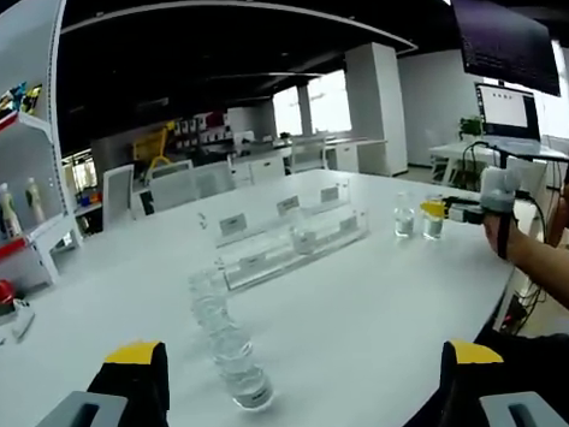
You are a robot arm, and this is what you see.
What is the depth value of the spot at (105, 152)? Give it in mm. 4389
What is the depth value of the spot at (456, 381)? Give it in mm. 58
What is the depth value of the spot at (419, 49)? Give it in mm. 3977
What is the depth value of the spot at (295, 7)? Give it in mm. 2471
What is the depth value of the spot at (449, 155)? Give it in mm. 1974
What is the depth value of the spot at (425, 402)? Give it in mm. 168
